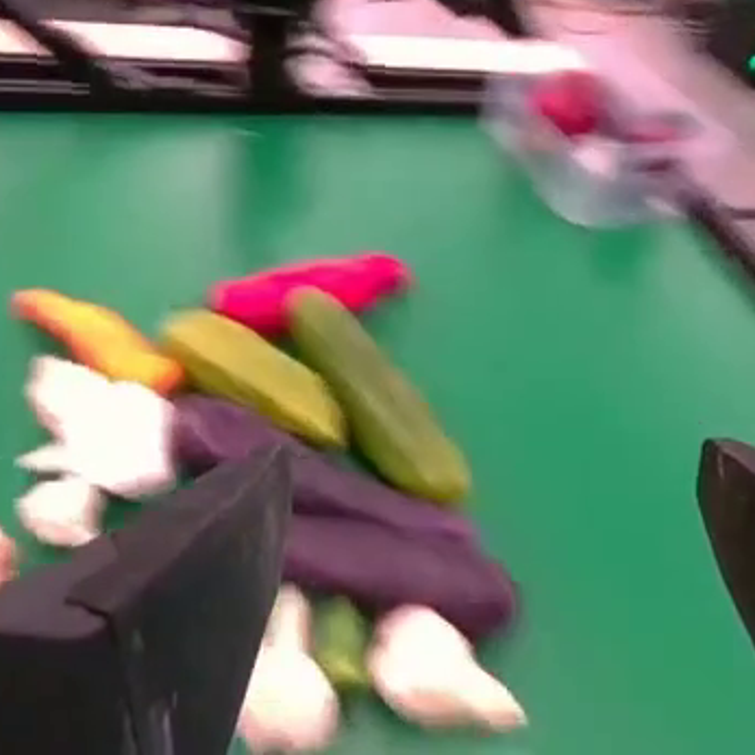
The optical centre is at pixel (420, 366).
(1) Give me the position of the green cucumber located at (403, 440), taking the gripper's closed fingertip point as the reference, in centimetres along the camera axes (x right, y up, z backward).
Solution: (-1.9, -2.1, -26.8)
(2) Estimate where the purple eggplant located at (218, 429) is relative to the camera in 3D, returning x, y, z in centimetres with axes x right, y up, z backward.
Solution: (-10.2, -3.3, -36.1)
